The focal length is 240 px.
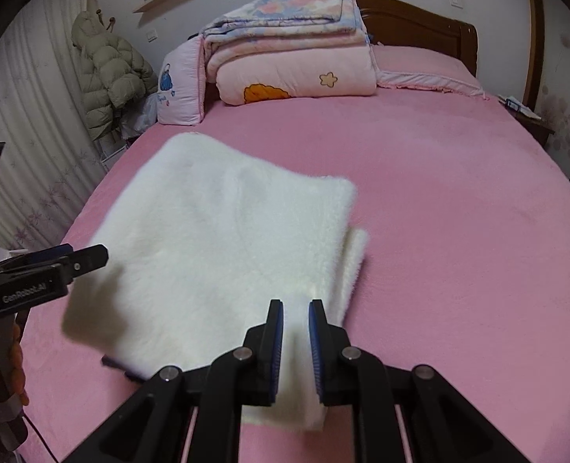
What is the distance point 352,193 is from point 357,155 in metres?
0.317

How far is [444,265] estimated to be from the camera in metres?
0.305

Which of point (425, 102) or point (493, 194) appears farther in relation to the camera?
point (425, 102)

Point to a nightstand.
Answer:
(526, 118)

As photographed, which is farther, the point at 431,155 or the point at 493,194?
the point at 431,155

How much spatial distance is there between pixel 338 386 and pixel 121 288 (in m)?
0.200

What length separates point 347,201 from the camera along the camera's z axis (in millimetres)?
248

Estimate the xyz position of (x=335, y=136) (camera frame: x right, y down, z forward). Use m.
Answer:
(0.132, -0.255, 0.597)

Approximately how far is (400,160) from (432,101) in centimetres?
54.8

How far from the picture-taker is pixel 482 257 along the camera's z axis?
11.62 inches

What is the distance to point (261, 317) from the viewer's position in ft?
0.599

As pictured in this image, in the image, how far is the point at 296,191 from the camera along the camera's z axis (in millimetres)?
278

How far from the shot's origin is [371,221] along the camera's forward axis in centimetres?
38.8

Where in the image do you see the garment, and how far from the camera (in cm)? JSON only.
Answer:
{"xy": [216, 248], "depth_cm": 22.7}

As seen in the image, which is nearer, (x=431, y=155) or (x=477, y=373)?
(x=477, y=373)

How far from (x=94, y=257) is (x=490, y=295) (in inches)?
18.80

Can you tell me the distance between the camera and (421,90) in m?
0.825

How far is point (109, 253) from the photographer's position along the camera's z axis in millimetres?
188

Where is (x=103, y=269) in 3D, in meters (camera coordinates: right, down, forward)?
(-0.172, 0.032, 0.177)
